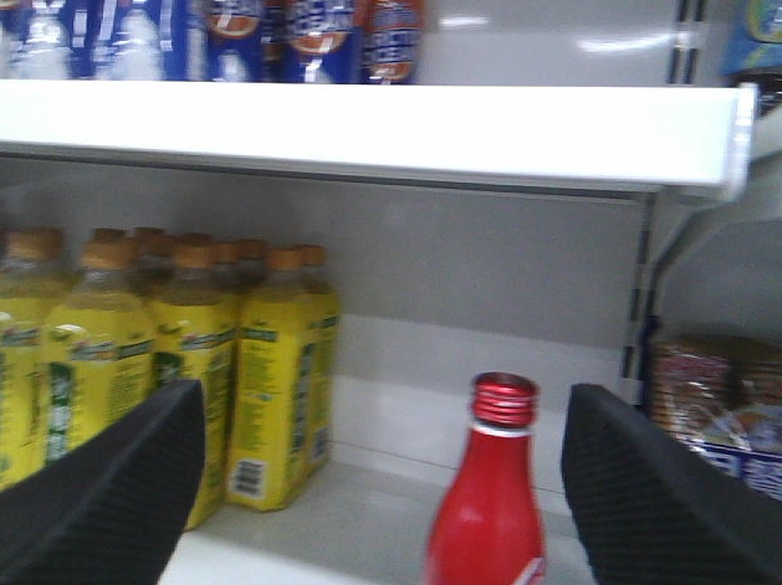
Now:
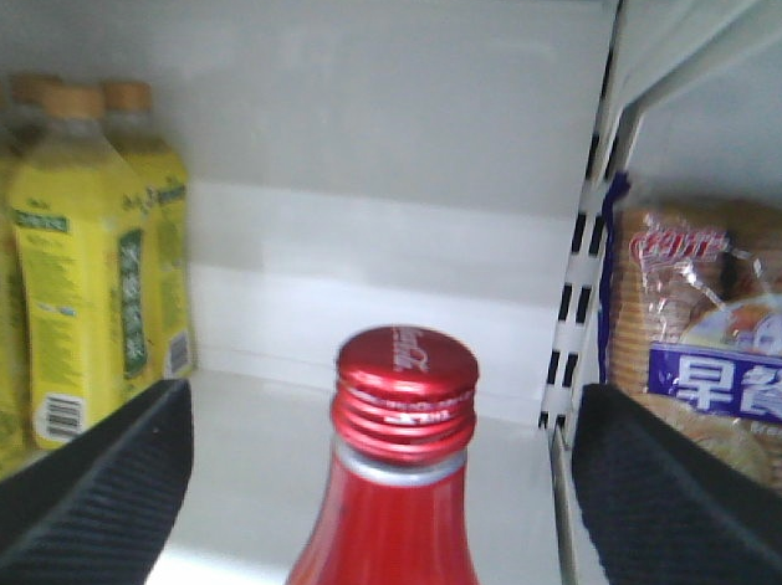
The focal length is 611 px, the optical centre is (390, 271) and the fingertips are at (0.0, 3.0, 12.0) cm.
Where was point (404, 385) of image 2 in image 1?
[504, 389]
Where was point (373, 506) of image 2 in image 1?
[487, 445]
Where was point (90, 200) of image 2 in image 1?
[290, 321]
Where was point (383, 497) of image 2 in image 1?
[492, 441]
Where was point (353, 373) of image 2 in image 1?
[482, 384]
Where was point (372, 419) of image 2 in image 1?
[490, 404]
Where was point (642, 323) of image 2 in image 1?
[668, 425]
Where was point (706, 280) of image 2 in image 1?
[715, 394]
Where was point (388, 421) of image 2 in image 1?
[496, 405]
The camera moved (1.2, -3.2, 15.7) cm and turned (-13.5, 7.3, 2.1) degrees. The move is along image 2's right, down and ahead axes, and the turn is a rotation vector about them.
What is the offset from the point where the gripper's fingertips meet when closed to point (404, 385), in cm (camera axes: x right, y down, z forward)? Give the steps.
Same point in image 1: (504, 389)
Lens distortion: small
With the camera's turn undone = (504, 389) rotated by (13.5, -7.3, -2.1) degrees = (425, 240)
Shift in y = 240 - 385 = -145 px
Pixels from centre = 240 - 271 = -31 px
Depth = (focal length × move down - pixels from centre × move ahead) / shift = (611 × (-3.2) - (-31) × 15.7) / (-145) = (-1955.2 - (-486.7)) / (-145) = -1468.5 / (-145) = 10.1 cm
Right of the camera = (x - centre x) × depth / focal length = (404 - 390) × 10.1 / 611 = 0.2 cm
Down from the camera = (y - centre y) × depth / focal length = (385 - 271) × 10.1 / 611 = 1.9 cm
From the fingertips = (right, down, depth) - fingertips = (0.2, 1.9, 10.1) - (0.0, 3.0, 12.0) = (0.2, -1.1, -1.9) cm
Is that point where the fingertips would close? maybe
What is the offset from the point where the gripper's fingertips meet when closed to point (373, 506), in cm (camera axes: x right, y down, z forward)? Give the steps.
Same point in image 1: (487, 445)
Lens distortion: small
With the camera's turn undone = (487, 445) rotated by (13.5, -7.3, -2.1) degrees = (409, 293)
Shift in y = 293 - 506 = -213 px
Pixels from centre = 293 - 271 = 22 px
Depth = (focal length × move down - pixels from centre × move ahead) / shift = (611 × (-3.2) - 22 × 15.7) / (-213) = (-1955.2 - 345.4) / (-213) = -2300.6 / (-213) = 10.8 cm
Right of the camera = (x - centre x) × depth / focal length = (373 - 390) × 10.8 / 611 = -0.3 cm
Down from the camera = (y - centre y) × depth / focal length = (506 - 271) × 10.8 / 611 = 4.2 cm
From the fingertips = (right, down, depth) - fingertips = (-0.3, 4.2, 10.8) - (0.0, 3.0, 12.0) = (-0.3, 1.2, -1.2) cm
Is that point where the fingertips would close? yes
